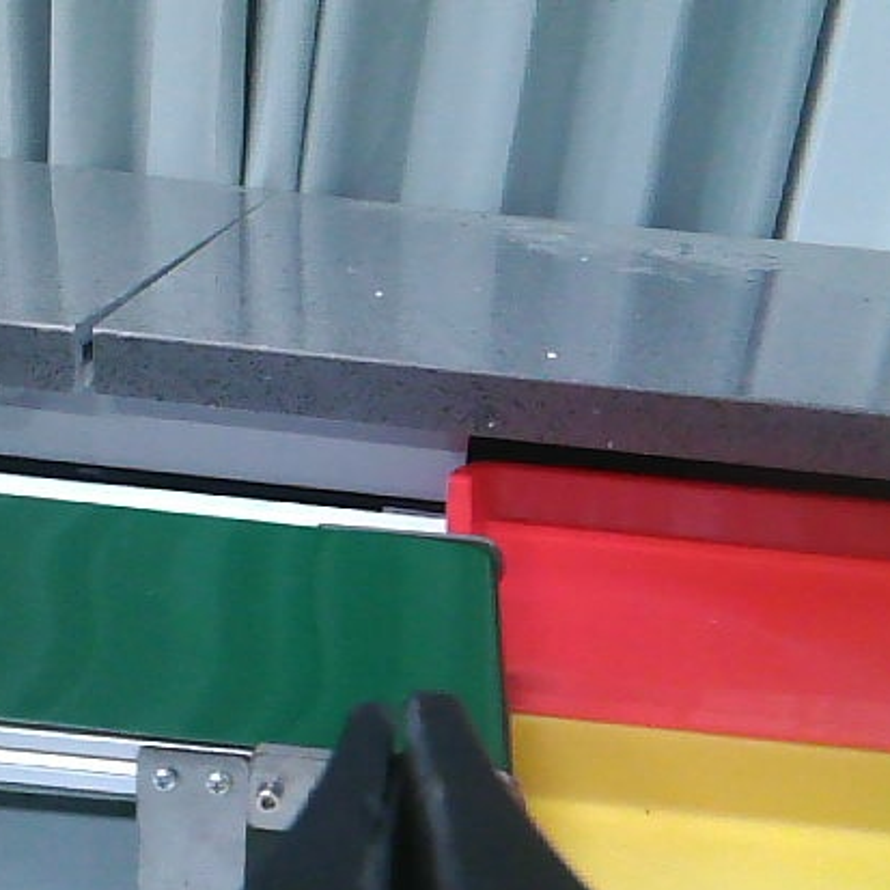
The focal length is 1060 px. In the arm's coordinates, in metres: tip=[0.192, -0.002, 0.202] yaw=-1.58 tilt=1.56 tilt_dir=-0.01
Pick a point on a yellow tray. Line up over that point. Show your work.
Yellow tray: pixel (837, 888)
Where the gripper would land: below the picture
Gap right in the picture ~ 0.159 m
Gap up in the picture ~ 0.201 m
Picture right, in the arm's axes = (cos(yaw), sin(yaw)) = (cos(-1.58), sin(-1.58)) = (-0.009, -1.000)
Picture up, in the arm's axes = (-sin(yaw), cos(yaw)) = (1.000, -0.009)
Move = gap right * picture right + gap up * picture up = 0.159 * (-0.009, -1.000) + 0.201 * (1.000, -0.009) = (0.200, -0.161) m
New position = tip + move = (0.192, -0.002) + (0.200, -0.161) = (0.392, -0.163) m
Length of the move = sqrt(0.200**2 + (-0.161)**2) = 0.257 m
Lined up before moving (within 0.02 m)? 0.257 >= 0.02, so no
